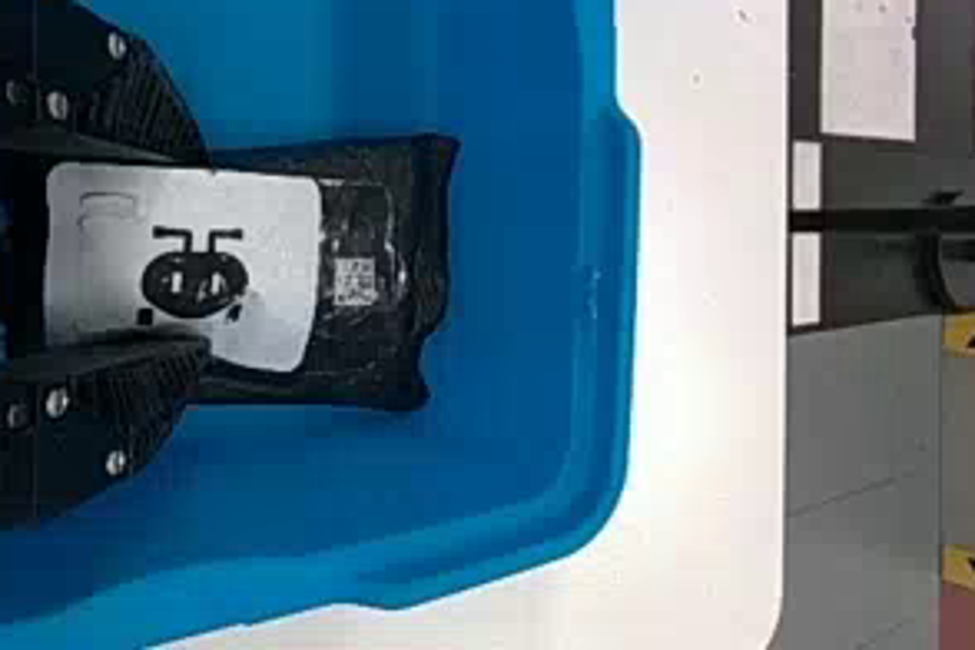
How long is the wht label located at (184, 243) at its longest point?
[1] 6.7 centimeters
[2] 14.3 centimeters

[1]

